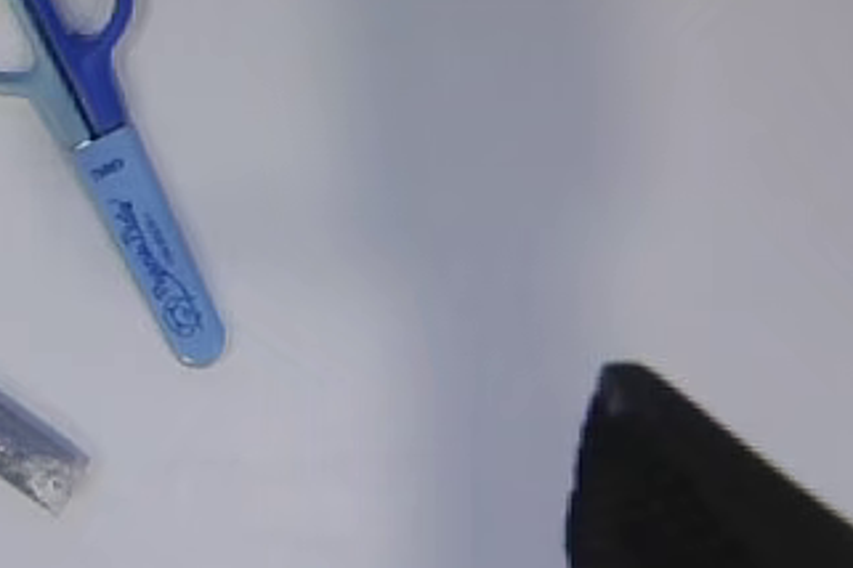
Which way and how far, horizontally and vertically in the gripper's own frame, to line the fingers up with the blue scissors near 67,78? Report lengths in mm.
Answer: 41 millimeters left, 58 millimeters down
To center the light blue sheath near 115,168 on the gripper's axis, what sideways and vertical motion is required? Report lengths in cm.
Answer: 2.8 centimeters left, 8.0 centimeters down
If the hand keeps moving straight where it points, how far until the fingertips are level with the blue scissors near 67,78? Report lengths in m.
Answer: approximately 0.227 meters
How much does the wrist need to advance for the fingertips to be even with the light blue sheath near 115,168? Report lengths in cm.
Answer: approximately 21.6 centimeters
